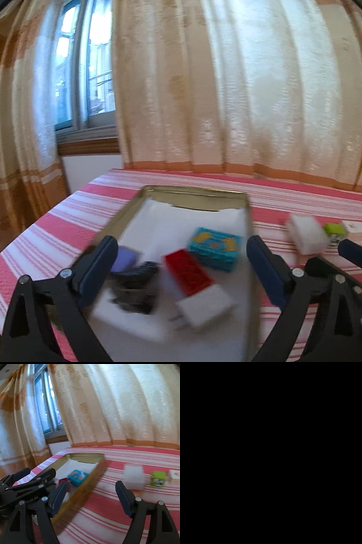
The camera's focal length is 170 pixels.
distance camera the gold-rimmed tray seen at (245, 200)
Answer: 27.8 cm
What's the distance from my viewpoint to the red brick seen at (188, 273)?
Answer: 16.8 cm
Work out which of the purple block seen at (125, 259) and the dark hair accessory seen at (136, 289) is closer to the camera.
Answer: The dark hair accessory
